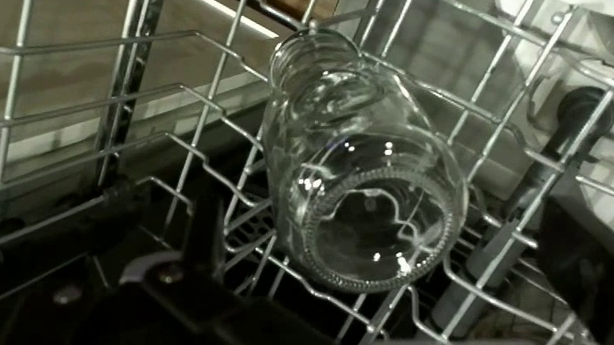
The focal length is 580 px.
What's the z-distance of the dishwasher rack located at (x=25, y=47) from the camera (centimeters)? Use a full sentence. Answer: The camera is separated from the dishwasher rack located at (x=25, y=47) by 27.8 centimeters.
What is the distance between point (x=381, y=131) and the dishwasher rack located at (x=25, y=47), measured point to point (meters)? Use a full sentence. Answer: Point (x=381, y=131) and the dishwasher rack located at (x=25, y=47) sit about 0.180 meters from each other.
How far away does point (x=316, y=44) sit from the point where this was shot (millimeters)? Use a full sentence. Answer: Point (x=316, y=44) lies at roughly 329 millimeters from the camera.
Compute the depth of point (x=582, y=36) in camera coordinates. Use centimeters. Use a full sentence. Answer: The depth of point (x=582, y=36) is 32.0 centimeters.
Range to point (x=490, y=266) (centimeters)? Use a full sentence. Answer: Point (x=490, y=266) has a depth from the camera of 32.6 centimeters.
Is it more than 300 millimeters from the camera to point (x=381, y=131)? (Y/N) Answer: N
